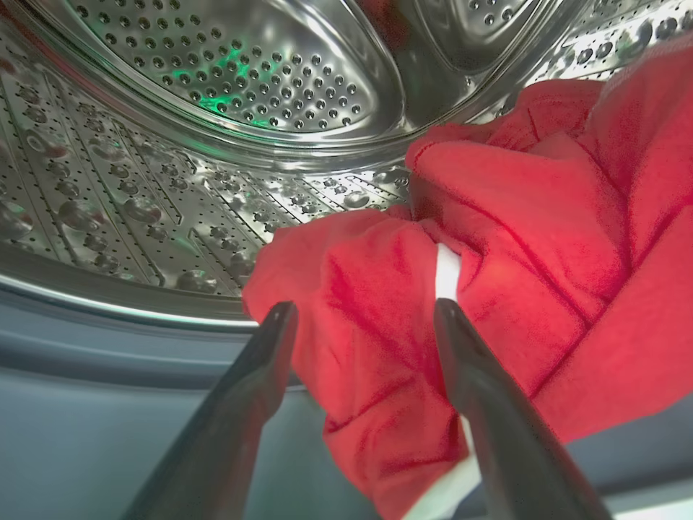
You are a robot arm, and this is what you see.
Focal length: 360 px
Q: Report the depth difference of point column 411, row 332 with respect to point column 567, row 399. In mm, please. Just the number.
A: 24
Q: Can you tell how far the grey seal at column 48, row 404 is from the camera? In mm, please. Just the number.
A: 115
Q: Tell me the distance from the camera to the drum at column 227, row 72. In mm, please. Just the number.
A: 335
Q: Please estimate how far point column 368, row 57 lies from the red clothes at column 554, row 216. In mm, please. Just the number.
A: 302
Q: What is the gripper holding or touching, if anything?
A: Seemingly a red cloth
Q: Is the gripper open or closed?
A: The gripper is open, with a gap between its two fingers.
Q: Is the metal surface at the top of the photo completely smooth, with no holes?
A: No, it has many holes
